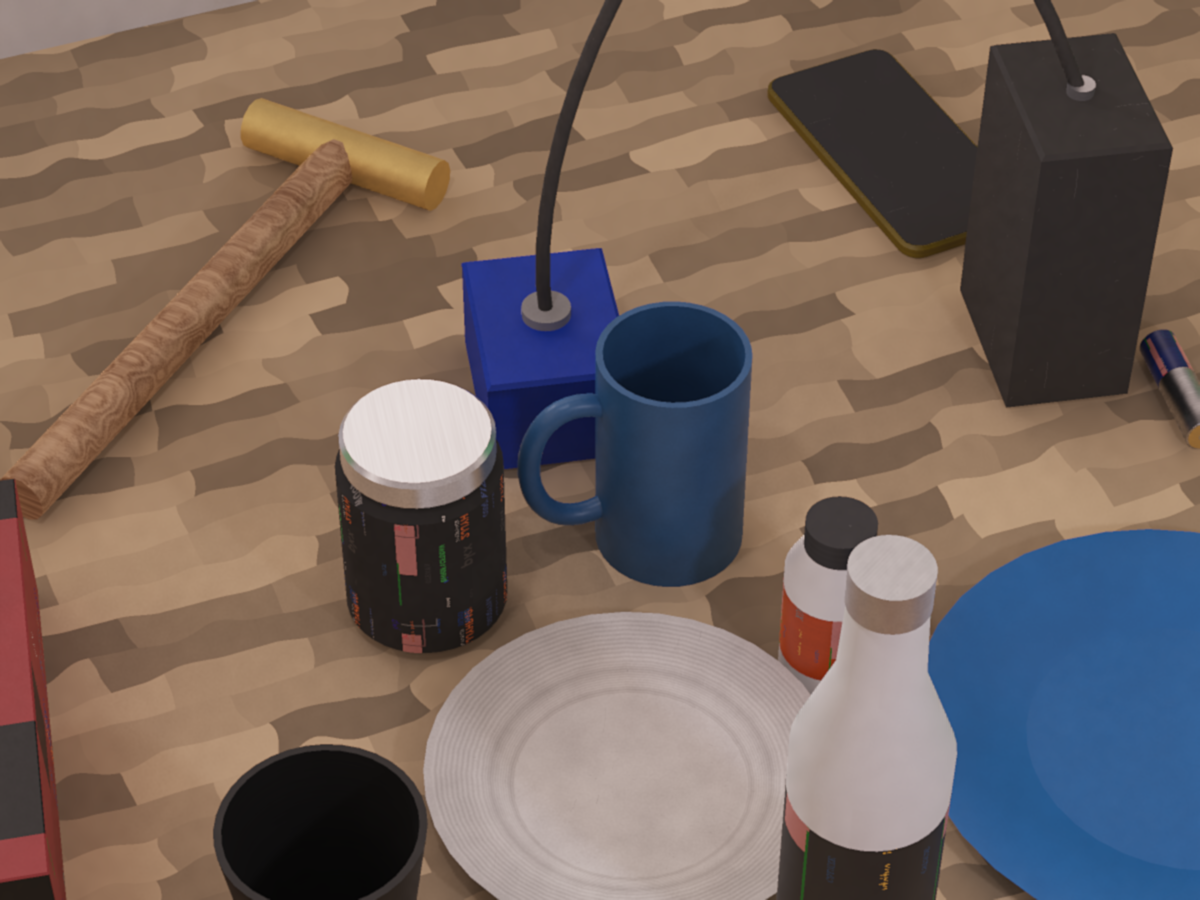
Could you work out the distance between the surface at (374,217) and the hammer near (226,280)?
a) 17 cm
b) 10 cm
b)

Work out how much farther the mug near (657,448) lies from the camera than the bottle near (872,745) does.
a) 45 cm
b) 21 cm
b)

camera to the jar near (422,516) distance pls
a) 68 cm
b) 194 cm
c) 327 cm
d) 115 cm
d)

